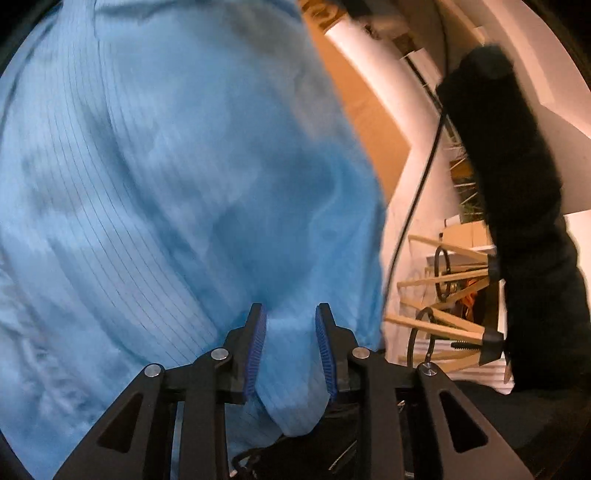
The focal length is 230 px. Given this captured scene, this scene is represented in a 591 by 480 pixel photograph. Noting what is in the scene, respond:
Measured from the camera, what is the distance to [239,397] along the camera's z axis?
2.47 inches

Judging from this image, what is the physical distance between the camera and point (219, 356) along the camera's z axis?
7.4cm

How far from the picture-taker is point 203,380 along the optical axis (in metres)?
0.061
